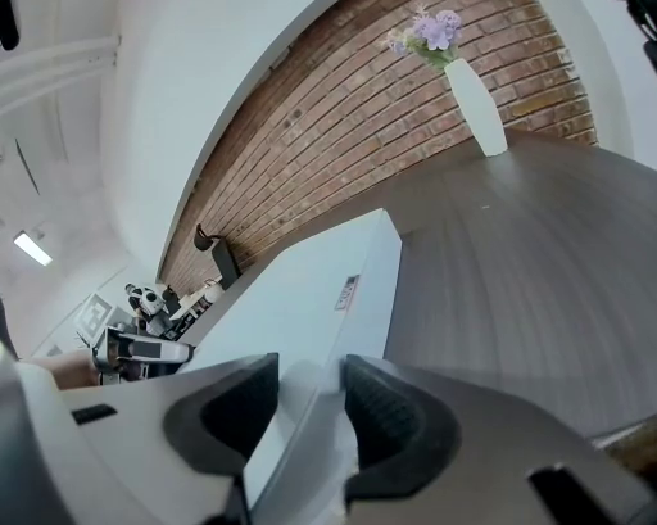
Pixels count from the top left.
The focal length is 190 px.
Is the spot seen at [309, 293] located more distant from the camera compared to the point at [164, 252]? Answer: no
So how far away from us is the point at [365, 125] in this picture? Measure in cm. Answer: roughly 67.3 cm
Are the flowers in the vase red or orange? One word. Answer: Purple
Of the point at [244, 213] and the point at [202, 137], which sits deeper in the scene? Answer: the point at [244, 213]
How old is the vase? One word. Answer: Unknown
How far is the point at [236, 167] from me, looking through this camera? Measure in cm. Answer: roughly 101.6 cm
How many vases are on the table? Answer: There is one vase on the table.
